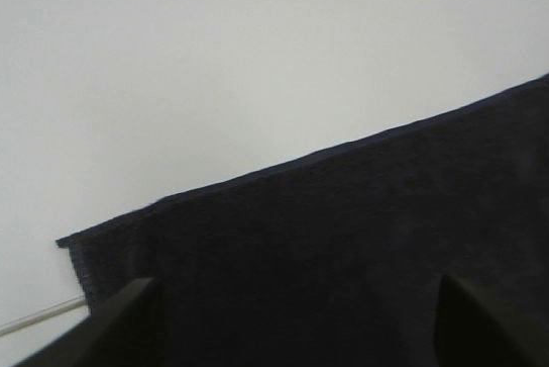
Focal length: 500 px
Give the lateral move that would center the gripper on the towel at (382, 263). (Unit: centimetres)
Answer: Around 4.1 cm to the right.
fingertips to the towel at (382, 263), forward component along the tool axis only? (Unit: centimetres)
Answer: 10.4 cm forward.
